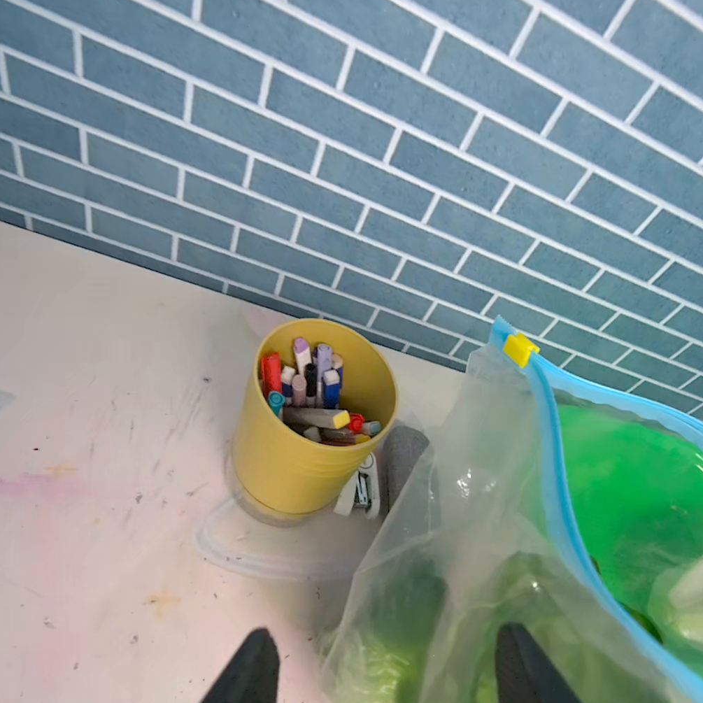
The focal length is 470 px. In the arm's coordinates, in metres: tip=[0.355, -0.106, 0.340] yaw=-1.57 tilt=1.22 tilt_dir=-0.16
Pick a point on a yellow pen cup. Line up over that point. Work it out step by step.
Yellow pen cup: at (282, 468)
Spot straight below the gripper: below the image
Offset right in the image ≈ 0.016 m
Offset up in the image ≈ 0.153 m
Image right, in the arm's axes = (cos(yaw), sin(yaw)) = (cos(-1.57), sin(-1.57)) = (0.001, -1.000)
Image up, in the arm's axes = (-sin(yaw), cos(yaw)) = (1.000, 0.001)
Move = offset right · image right + offset up · image up = 0.016 · (0.001, -1.000) + 0.153 · (1.000, 0.001) = (0.153, -0.016) m
Goal = tip + move = (0.355, -0.106) + (0.153, -0.016) = (0.508, -0.122) m
Length of the move = √(0.153² + (-0.016)²) = 0.154 m
Lined up before the move (within 0.02 m)? 0.154 ≥ 0.02, so no
